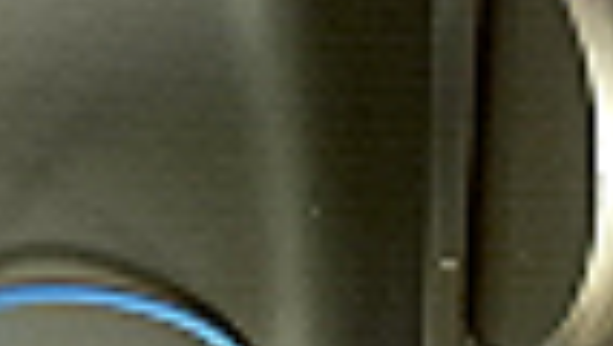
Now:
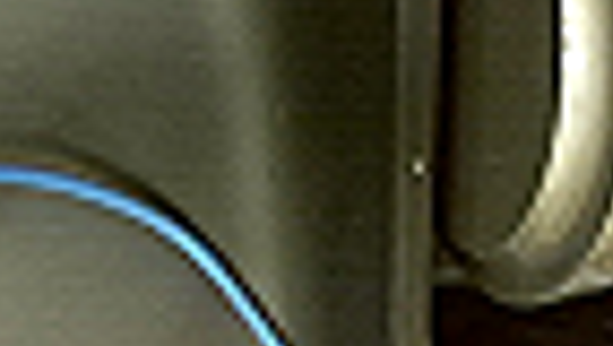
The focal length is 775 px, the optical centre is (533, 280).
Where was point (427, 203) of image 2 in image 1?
[458, 293]
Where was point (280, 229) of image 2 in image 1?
[310, 321]
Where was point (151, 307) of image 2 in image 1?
out of view
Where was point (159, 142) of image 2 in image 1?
[193, 243]
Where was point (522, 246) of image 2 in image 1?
out of view
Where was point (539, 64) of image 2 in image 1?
[575, 183]
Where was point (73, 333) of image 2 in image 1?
out of view
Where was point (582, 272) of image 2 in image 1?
out of view
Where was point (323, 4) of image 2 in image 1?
[356, 108]
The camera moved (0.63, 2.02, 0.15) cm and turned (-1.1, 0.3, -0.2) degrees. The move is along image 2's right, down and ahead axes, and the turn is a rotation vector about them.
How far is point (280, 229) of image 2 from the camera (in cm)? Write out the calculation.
In image 1: (310, 321)
Lens distortion: small
Without the rotation = (310, 321) rotated by (1.1, -0.3, 0.2) degrees = (306, 305)
Disparity in y = 305 - 229 = 76 px
Pixels from centre = 305 - 280 = 25 px
Depth = (focal length · move down - pixels from centre · move ahead) / disparity = (775 · 2.02 - 25 · 0.15) / 76 = (1565.5 - 3.75) / 76 = 1561.75 / 76 = 20.5 cm
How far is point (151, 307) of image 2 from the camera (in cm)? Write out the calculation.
In image 1: out of view, so can't triangulate
Depth ≈ 19.5 cm
